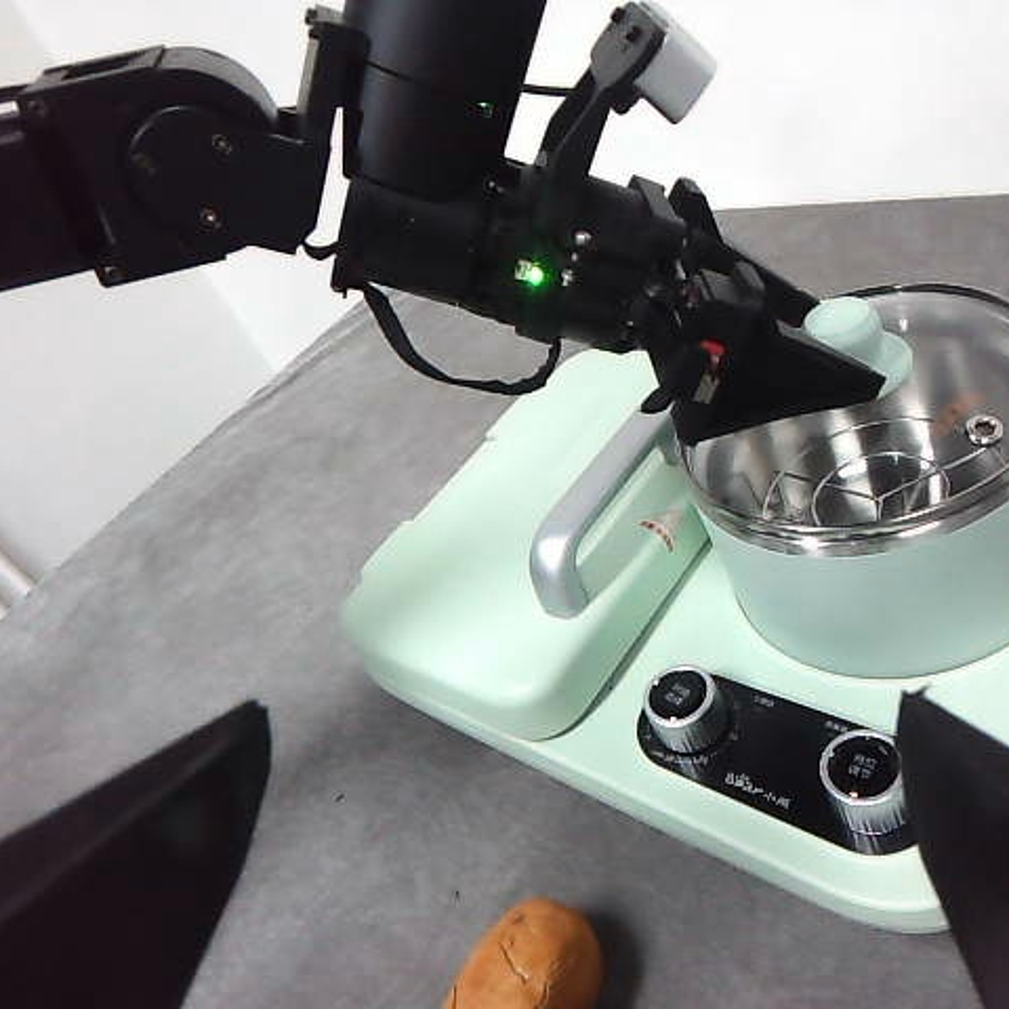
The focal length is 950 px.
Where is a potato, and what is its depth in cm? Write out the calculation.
Pixel: (539, 957)
Edges: (471, 953), (600, 953)
Apparent size = 600 - 471 = 129 px
Actual size ≈ 5.3 cm
Distance from the camera = focal length × actual size / apparent size = 950 × 5.3 / 129 = 39.0 cm
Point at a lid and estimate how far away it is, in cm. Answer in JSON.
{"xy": [1007, 404], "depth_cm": 37.8}
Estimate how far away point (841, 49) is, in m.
0.73
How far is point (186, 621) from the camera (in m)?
0.73
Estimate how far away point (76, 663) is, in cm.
75.0
